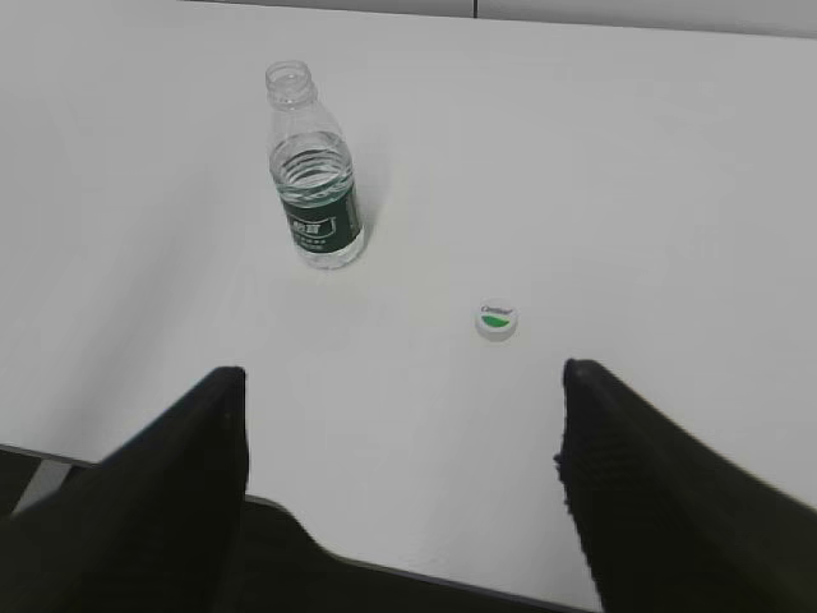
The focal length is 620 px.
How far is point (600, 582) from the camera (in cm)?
10.3
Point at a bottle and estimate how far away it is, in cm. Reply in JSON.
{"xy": [310, 158], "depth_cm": 44.7}
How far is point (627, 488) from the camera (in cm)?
9.0
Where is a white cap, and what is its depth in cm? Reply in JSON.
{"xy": [498, 318], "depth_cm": 47.8}
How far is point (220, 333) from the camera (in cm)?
49.7
